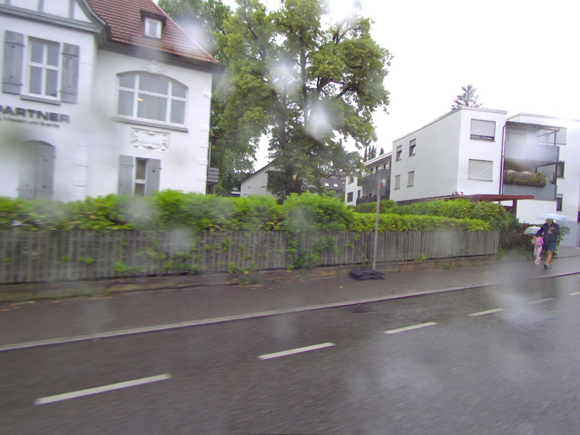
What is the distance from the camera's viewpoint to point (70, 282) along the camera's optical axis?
19.5ft

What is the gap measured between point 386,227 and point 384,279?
1.42 meters

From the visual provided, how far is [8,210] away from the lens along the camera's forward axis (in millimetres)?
5608

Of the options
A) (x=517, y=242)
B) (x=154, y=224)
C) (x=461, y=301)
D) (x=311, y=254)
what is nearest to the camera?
(x=154, y=224)

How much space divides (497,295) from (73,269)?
14.0 metres

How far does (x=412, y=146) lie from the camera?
32.0m

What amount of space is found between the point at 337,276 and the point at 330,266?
0.95 ft

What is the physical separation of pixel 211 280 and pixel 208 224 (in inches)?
42.7

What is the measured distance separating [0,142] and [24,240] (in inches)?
347

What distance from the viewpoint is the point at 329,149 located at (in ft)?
88.5

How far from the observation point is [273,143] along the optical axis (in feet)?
89.7

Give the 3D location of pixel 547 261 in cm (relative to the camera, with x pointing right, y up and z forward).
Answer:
(904, -148, 1259)

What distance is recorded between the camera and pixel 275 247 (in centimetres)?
806

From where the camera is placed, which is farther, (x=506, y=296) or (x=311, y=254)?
(x=506, y=296)

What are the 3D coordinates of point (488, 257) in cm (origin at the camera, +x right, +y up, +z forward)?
(707, -139, 1273)

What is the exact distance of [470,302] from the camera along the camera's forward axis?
12.4 meters

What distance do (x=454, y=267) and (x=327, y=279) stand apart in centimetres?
490

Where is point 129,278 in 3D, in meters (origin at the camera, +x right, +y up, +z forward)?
(-2.91, -1.07, 6.45)

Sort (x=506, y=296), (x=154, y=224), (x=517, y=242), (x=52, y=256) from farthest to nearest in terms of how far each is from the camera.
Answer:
(x=517, y=242) > (x=506, y=296) > (x=154, y=224) > (x=52, y=256)

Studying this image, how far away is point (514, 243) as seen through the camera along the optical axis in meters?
14.9

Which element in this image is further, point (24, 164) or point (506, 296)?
point (506, 296)

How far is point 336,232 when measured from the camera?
8962 millimetres

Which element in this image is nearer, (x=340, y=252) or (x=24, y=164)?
(x=340, y=252)
